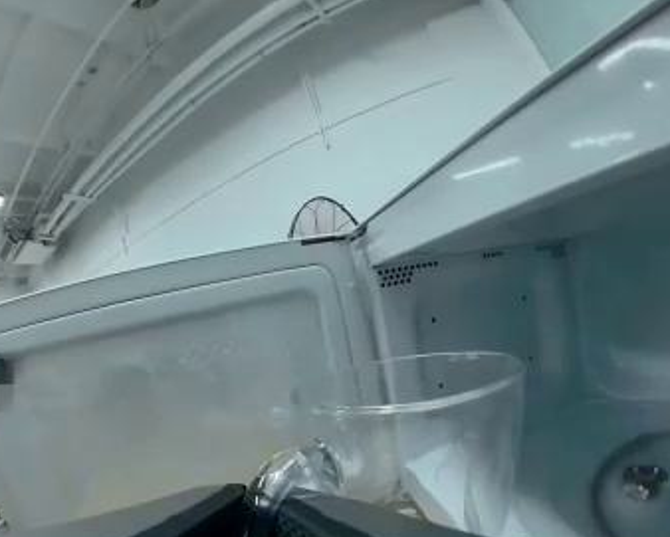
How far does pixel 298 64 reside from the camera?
7.215ft

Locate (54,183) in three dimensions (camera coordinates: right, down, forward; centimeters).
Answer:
(-323.6, -123.8, 264.1)

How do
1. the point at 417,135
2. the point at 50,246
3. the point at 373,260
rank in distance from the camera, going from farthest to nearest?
the point at 50,246 > the point at 417,135 > the point at 373,260

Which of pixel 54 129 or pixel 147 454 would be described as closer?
pixel 147 454

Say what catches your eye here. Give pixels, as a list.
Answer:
- cup (446, 411)

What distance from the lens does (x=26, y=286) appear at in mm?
3482

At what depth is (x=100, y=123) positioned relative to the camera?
2.555 m

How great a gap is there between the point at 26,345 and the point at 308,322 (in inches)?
8.22

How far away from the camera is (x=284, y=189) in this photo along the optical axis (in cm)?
219.3

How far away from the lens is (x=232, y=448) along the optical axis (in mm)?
185

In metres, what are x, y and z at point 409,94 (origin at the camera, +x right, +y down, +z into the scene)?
(0.497, -1.091, 1.873)

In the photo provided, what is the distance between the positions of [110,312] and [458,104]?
2.070 meters

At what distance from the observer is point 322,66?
2.125 meters

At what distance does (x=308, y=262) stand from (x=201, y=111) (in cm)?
300.4

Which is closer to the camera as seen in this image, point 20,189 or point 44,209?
point 20,189

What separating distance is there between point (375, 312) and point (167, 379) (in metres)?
0.167

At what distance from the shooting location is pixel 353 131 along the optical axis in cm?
201.1

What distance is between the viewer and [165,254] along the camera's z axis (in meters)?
2.646
